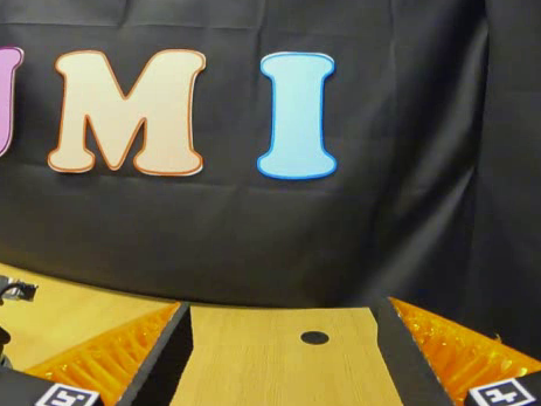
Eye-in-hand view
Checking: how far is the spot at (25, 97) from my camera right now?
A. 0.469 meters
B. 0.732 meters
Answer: B.
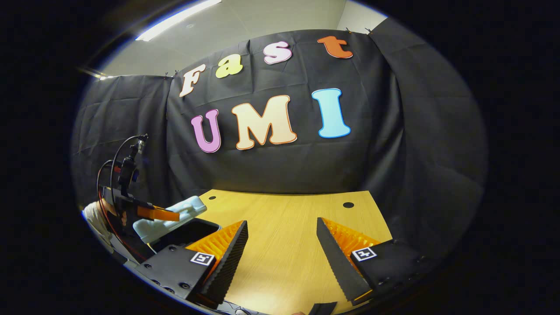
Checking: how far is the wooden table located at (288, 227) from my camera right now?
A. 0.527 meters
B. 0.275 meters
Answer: A.
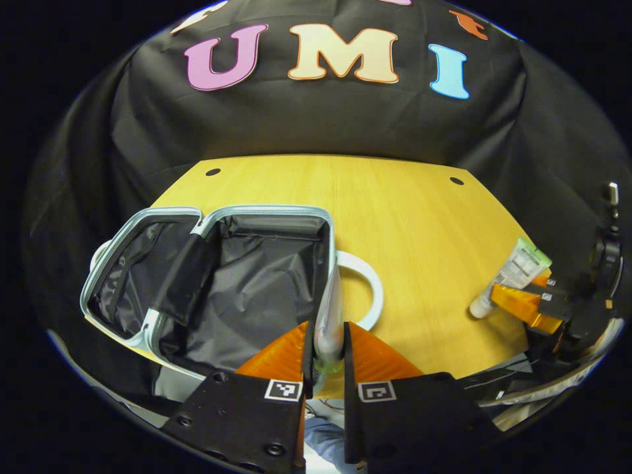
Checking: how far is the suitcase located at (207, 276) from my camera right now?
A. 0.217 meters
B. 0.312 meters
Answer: B.
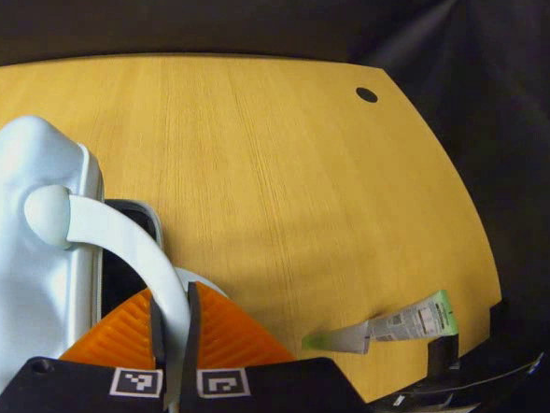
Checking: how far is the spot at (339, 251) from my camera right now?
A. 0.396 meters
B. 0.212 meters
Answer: A.
